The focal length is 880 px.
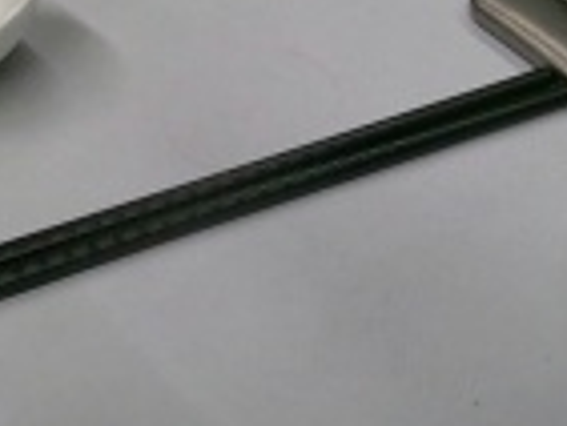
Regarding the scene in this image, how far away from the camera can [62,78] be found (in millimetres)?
206

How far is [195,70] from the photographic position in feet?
0.66

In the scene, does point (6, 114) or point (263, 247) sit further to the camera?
point (6, 114)

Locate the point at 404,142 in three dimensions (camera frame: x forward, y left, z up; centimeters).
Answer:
(18.0, -2.4, 1.4)

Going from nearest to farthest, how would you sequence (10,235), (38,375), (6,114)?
(38,375), (10,235), (6,114)

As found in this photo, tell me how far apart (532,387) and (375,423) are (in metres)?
0.03

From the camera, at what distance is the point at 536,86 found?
187mm

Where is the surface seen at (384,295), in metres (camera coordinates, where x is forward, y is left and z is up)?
(0.159, -0.018, -0.015)

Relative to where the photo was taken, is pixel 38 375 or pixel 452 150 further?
pixel 452 150

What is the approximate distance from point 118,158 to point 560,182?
0.296 feet

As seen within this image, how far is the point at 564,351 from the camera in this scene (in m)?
0.15

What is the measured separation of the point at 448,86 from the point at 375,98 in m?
0.02

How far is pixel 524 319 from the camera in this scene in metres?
0.15

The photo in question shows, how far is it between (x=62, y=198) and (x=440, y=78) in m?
0.09

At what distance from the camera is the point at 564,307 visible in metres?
0.15

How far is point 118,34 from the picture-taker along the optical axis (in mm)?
214

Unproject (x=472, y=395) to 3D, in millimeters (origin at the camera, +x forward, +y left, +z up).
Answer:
(145, -31, -30)

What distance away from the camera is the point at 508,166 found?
0.18 meters

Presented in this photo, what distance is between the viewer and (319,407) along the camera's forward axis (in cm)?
14.5

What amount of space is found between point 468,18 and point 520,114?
3.4cm

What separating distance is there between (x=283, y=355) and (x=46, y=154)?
0.07 metres

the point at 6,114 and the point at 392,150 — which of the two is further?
the point at 6,114

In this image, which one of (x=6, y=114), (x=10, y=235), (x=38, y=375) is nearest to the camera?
(x=38, y=375)
